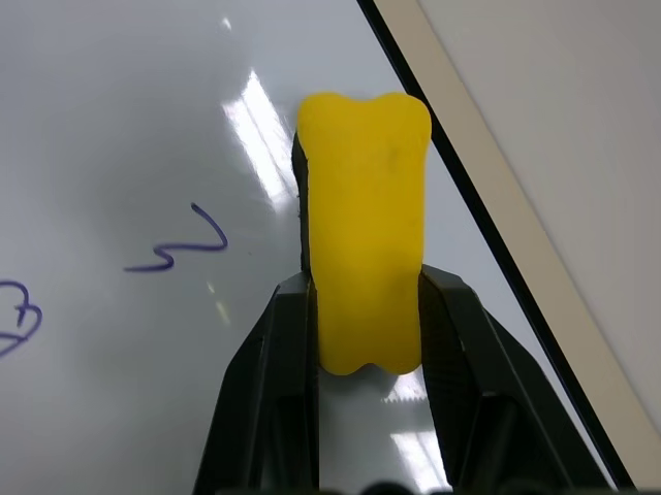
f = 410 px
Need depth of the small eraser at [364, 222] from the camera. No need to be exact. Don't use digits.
Ten centimetres.
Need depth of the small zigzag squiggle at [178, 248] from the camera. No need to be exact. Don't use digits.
Eleven centimetres.
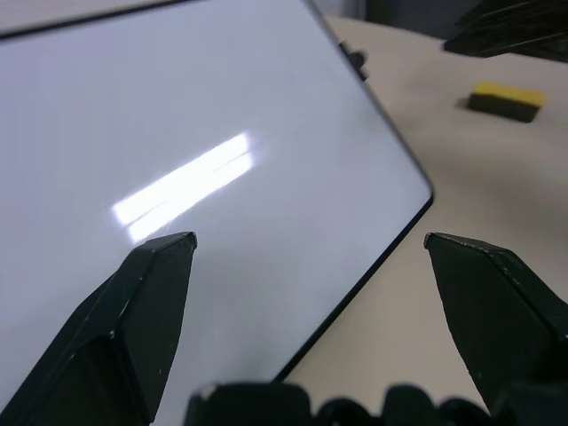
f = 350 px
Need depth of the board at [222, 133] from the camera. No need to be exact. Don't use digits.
Nineteen centimetres.
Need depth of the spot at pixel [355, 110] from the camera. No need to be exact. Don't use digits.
Twenty-five centimetres.
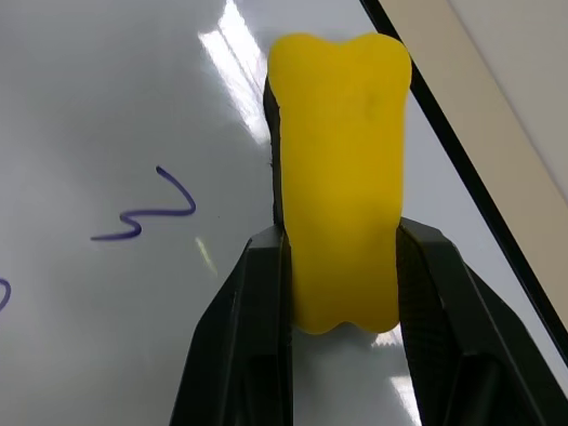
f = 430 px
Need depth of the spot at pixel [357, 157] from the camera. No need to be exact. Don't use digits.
Nine centimetres.
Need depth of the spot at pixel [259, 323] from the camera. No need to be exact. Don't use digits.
Seven centimetres.
